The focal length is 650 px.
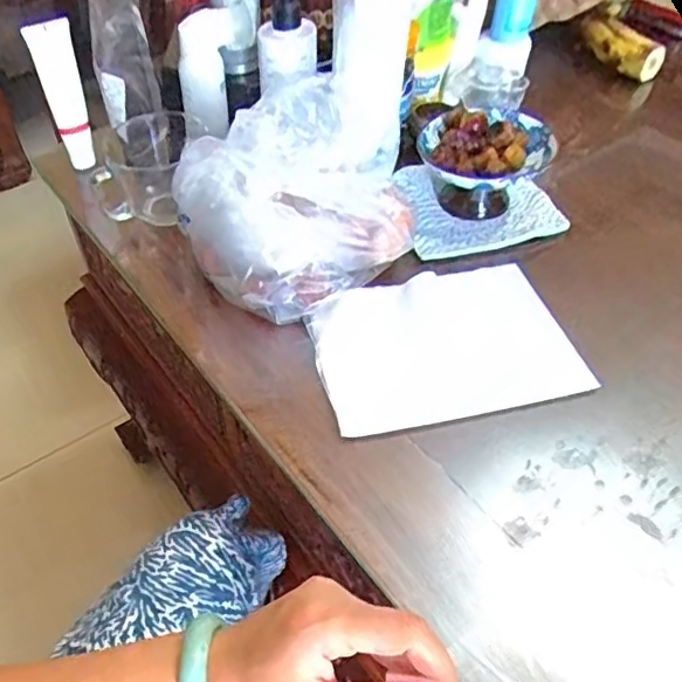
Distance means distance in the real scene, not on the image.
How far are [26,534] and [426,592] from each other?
1012 mm

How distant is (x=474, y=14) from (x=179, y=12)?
1.055 ft

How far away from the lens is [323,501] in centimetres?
46.0

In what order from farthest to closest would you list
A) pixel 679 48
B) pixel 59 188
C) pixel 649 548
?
pixel 679 48 → pixel 59 188 → pixel 649 548

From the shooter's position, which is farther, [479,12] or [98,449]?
[98,449]

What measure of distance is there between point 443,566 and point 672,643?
12.9 centimetres

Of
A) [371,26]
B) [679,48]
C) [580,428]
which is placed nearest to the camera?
[580,428]

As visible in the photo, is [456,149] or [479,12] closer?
[456,149]

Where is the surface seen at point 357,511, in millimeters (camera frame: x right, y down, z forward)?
(10, 121, 455)

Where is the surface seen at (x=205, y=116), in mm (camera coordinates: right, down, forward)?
(-139, -221, 665)

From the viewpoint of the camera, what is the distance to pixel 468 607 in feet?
1.323

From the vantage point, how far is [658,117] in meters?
0.963

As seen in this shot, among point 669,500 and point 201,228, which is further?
point 201,228

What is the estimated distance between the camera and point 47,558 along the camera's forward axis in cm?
116.2

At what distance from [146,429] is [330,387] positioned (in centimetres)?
36.9

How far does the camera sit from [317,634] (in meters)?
0.285

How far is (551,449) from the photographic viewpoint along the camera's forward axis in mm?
485

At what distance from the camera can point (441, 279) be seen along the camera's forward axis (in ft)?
1.977

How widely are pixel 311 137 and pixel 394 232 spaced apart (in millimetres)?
102

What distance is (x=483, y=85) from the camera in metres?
0.782

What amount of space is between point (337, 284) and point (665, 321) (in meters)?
0.278

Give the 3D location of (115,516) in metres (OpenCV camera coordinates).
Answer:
(-0.445, 0.346, 1.205)

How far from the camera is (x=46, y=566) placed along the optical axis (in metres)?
1.161
